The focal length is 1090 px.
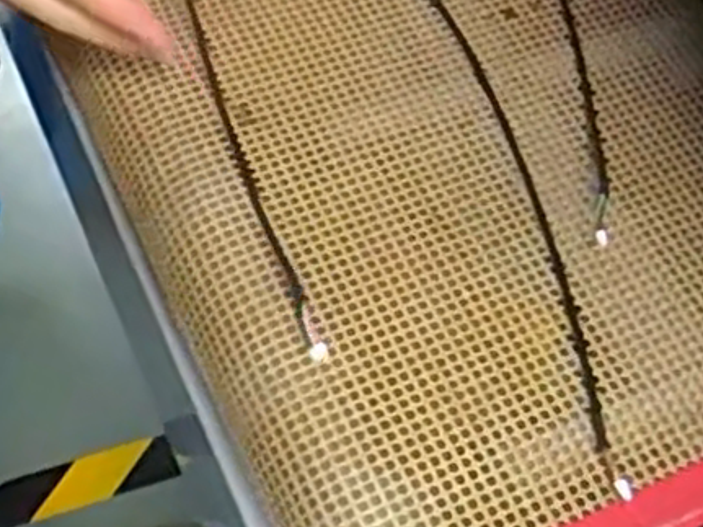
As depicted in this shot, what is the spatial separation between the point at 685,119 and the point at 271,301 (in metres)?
0.216

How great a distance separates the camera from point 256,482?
42.4cm

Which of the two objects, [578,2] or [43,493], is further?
[43,493]

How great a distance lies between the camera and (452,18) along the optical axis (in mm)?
522

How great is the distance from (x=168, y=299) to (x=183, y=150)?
0.064 metres

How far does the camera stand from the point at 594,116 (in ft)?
1.669

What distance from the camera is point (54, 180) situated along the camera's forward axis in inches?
43.94

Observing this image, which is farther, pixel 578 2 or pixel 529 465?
pixel 578 2

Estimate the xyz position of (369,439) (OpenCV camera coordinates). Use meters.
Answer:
(0.007, 0.066, 0.410)

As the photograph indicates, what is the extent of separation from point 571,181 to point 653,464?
12.9cm

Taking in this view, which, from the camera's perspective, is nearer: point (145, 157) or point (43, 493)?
point (145, 157)

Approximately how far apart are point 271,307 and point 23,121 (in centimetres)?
73.4

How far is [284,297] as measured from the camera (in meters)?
0.433

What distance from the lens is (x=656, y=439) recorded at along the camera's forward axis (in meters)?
0.426

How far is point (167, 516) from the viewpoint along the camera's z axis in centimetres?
92.9

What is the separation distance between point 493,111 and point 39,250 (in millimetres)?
750

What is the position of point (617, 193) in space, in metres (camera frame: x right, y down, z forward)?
(0.115, -0.031, 0.485)

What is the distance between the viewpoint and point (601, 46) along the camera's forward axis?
531 millimetres

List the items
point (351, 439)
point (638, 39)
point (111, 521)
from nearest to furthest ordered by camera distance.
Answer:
1. point (351, 439)
2. point (638, 39)
3. point (111, 521)

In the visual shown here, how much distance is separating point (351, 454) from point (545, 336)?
9.6cm

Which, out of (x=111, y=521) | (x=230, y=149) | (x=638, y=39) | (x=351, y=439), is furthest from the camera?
(x=111, y=521)

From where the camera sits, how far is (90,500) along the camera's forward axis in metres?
0.954

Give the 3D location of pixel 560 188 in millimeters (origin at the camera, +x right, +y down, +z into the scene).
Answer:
(90, -33, 481)
